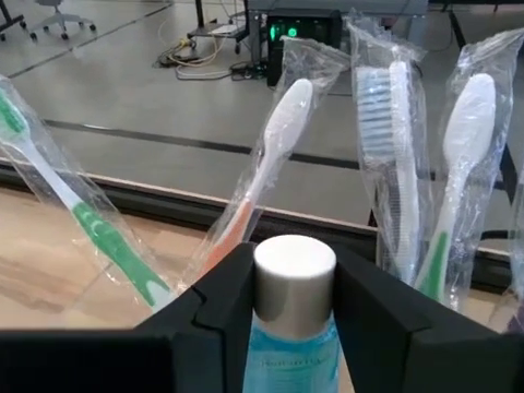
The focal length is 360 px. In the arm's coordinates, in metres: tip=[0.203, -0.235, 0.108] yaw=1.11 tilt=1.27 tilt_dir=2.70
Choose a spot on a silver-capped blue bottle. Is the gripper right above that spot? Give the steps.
Silver-capped blue bottle: at (289, 300)
Going straight down, the gripper lands at: (292, 258)
Gap right in the image ≈ -0.002 m
Gap up in the image ≈ -0.021 m
Image right, in the arm's axes = (cos(yaw), sin(yaw)) = (cos(1.11), sin(1.11)) = (0.445, 0.896)
Image up, in the arm's axes = (-sin(yaw), cos(yaw)) = (-0.896, 0.445)
Move = gap right * image right + gap up * image up = -0.002 * (0.445, 0.896) + (-0.021) * (-0.896, 0.445) = (0.018, -0.011) m
Target = tip + move = (0.203, -0.235) + (0.018, -0.011) = (0.221, -0.246) m
Distance to move = sqrt(0.018^2 + (-0.011)^2) = 0.021 m
Lined up (within 0.02 m)? 0.021 >= 0.02, so no
